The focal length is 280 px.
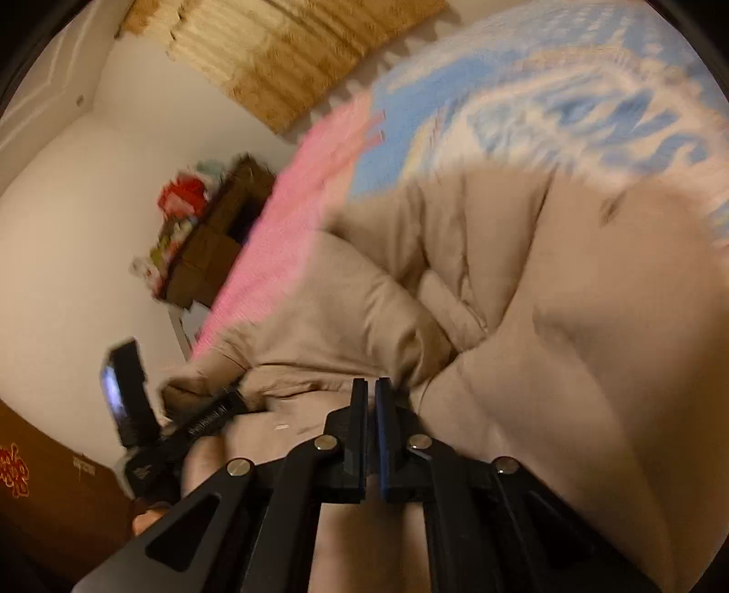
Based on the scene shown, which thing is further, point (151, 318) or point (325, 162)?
point (151, 318)

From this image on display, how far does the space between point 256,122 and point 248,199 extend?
629mm

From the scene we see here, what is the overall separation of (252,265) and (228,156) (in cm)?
210.0

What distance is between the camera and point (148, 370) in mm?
1432

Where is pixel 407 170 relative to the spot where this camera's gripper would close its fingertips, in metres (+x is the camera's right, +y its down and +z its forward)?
(0.038, -0.184, 0.131)

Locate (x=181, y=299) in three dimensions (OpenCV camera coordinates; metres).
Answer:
(-1.258, -0.103, 1.594)

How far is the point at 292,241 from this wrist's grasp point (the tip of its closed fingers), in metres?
0.304

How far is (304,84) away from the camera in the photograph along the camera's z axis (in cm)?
136.2

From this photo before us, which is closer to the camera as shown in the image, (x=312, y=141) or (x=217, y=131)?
(x=312, y=141)

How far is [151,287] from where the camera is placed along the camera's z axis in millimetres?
1518

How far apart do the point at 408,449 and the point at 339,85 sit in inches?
82.02

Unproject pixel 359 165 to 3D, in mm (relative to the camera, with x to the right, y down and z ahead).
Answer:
(-13, -215, 366)

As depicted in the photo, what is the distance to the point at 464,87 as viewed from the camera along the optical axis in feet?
0.914

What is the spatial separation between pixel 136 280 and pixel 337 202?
6.543 feet

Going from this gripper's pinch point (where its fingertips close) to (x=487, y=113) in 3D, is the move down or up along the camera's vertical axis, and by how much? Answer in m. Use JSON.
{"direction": "up", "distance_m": 0.238}

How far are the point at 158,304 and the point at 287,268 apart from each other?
189.0cm

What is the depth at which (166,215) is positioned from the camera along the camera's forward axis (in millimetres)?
1711

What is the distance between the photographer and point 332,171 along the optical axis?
44.9 cm

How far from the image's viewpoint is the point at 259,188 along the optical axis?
187.6 cm

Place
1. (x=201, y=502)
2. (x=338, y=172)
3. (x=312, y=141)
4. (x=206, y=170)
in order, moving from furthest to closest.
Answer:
(x=206, y=170)
(x=312, y=141)
(x=338, y=172)
(x=201, y=502)

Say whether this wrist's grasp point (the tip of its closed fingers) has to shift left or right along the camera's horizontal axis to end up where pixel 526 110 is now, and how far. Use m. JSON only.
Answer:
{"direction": "right", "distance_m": 0.140}

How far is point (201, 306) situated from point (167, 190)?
0.974 m

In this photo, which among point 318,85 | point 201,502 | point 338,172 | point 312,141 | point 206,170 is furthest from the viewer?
point 206,170

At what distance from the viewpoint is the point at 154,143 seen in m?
1.654

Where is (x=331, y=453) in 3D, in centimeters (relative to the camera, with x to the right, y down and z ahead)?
(-1.1, 4.1, 7.6)

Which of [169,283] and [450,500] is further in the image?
[169,283]

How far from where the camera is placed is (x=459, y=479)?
2.45 inches
